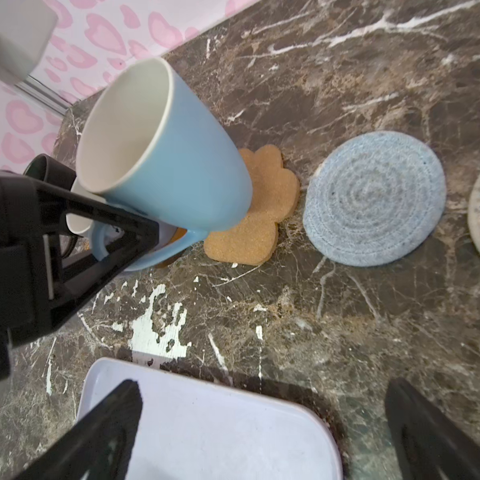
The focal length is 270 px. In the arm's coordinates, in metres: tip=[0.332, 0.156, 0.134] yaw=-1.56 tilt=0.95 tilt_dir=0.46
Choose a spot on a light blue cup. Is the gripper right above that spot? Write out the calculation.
Light blue cup: at (160, 161)
Where the gripper would land: (349, 367)
Error right in the image ≈ -0.049 m
Error up in the image ≈ 0.100 m
Image right, in the arm's axes = (cos(yaw), sin(yaw)) = (cos(-1.56), sin(-1.56)) = (0.011, -1.000)
Image up, in the arm's axes = (-sin(yaw), cos(yaw)) = (1.000, 0.011)
Move = error right × image right + error up × image up = -0.049 × (0.011, -1.000) + 0.100 × (1.000, 0.011) = (0.099, 0.050) m
Target = tip + move = (0.332, 0.156) + (0.099, 0.050) = (0.431, 0.206) m
Length of the move = √(0.099² + 0.050²) = 0.111 m
Lined up (within 0.02 m)? 0.111 ≥ 0.02, so no
